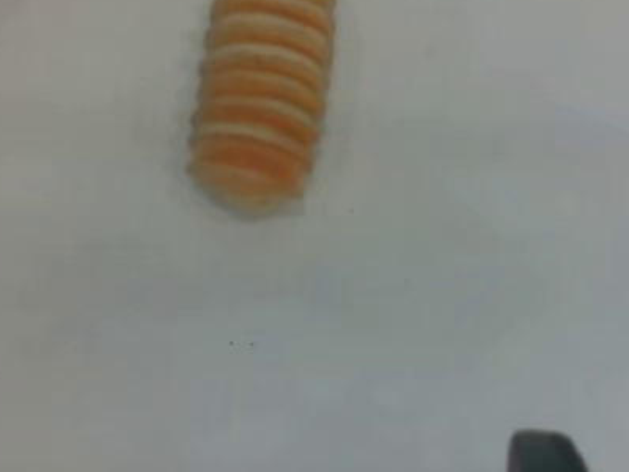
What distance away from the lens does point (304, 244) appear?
468 millimetres

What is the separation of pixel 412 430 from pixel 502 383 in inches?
1.87

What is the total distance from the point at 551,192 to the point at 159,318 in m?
0.204

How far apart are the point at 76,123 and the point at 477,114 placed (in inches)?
8.18

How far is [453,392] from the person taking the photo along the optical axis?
1.421 feet

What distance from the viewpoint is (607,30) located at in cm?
52.8

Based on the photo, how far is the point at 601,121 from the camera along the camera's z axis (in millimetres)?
500

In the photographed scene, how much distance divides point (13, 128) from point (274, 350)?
0.181 metres

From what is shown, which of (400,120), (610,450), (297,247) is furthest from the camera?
(400,120)

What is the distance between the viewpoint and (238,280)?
0.459 m

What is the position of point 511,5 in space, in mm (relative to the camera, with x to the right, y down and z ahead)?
(110, -129, 536)

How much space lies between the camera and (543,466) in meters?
0.110

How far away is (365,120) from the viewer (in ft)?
1.644

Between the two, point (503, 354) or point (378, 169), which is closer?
point (503, 354)

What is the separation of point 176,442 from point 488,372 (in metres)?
0.144

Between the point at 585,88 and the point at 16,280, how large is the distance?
0.307 meters

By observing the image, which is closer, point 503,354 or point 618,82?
point 503,354

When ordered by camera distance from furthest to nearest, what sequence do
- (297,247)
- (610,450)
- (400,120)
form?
(400,120) > (297,247) > (610,450)

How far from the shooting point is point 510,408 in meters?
0.430

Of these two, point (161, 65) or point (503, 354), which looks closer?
point (503, 354)

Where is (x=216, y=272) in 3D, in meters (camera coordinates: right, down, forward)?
(-0.047, 0.018, 0.460)

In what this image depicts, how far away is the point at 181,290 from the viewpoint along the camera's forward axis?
45.6 cm

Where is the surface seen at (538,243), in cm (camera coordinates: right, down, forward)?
(11.0, 0.3, 46.8)
